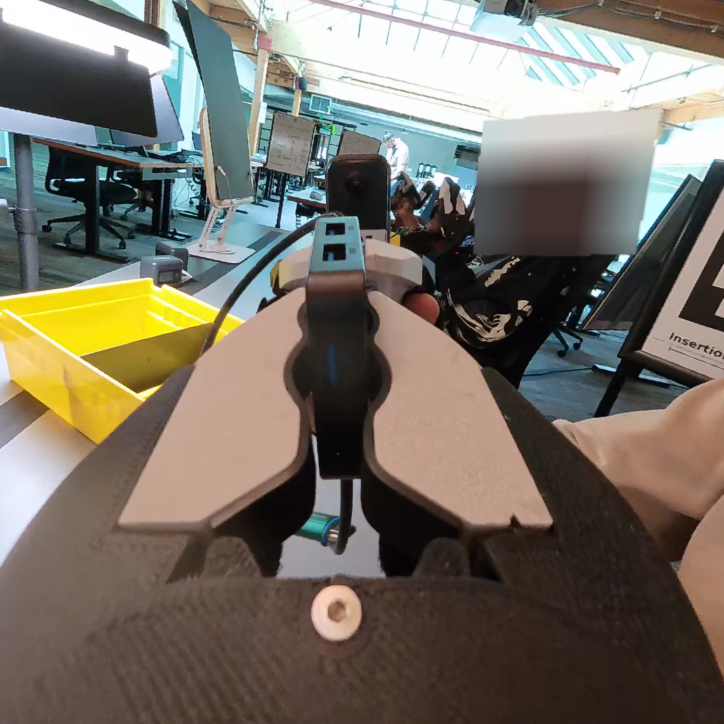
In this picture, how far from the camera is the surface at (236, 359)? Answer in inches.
3.7

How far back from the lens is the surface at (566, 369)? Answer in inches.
125.0

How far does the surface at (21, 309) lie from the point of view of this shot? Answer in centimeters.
47.3

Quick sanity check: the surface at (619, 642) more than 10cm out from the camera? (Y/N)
N.

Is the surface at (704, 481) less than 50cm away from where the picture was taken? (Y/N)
Y.

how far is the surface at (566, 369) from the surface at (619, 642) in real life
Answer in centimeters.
343.1

